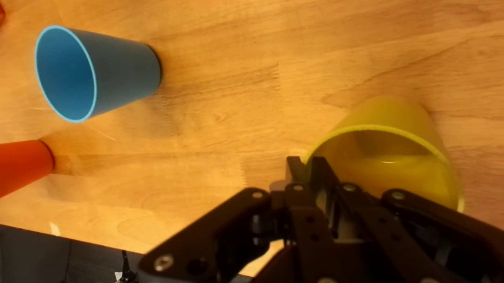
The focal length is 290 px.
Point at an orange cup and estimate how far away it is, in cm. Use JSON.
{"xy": [26, 161], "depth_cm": 40.0}
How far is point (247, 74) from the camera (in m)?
0.254
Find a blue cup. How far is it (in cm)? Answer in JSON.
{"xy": [99, 72], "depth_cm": 22.2}
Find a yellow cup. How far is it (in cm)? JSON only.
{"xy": [382, 148], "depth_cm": 20.5}
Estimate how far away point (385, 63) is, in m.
0.204
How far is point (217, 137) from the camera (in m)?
0.288
